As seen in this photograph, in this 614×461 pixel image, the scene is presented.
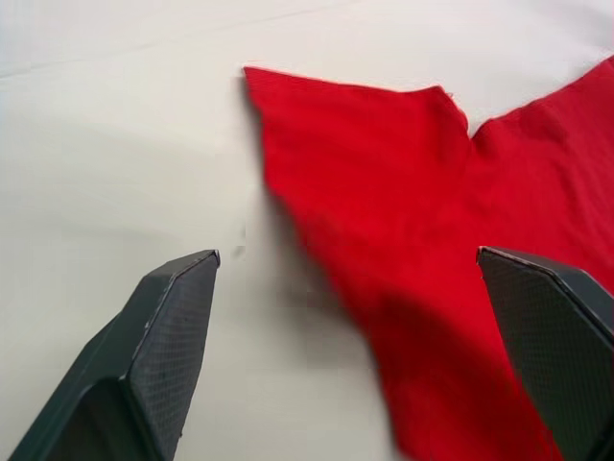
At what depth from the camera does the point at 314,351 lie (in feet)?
0.389

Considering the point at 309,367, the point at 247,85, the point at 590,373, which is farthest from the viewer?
the point at 247,85

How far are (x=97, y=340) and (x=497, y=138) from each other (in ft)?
0.683

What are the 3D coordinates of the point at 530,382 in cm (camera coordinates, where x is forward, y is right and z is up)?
(7.5, 4.5, -3.1)

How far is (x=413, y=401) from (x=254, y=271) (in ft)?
0.212

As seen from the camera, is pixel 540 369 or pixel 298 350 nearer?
pixel 540 369

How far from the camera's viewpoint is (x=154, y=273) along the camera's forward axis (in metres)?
0.076

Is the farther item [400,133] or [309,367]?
[400,133]

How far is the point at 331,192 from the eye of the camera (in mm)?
156

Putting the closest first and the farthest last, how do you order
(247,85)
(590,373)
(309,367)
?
(590,373) → (309,367) → (247,85)

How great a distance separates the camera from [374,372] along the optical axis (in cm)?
11.9

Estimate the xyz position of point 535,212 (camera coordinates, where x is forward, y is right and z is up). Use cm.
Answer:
(18.7, 11.4, 0.9)

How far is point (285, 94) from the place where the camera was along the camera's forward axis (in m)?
0.176

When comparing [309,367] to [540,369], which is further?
[309,367]

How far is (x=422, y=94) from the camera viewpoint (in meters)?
0.204

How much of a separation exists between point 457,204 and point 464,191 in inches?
0.42

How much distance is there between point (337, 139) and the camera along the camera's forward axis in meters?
0.168

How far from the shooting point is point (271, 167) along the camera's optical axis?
0.511 ft

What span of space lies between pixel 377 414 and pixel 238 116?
13.2 centimetres

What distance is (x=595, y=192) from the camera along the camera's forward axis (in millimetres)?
206

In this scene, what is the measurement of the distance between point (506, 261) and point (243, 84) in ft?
0.476

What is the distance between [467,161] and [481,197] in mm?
20

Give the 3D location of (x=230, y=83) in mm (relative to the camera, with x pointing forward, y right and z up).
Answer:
(181, -37, 71)
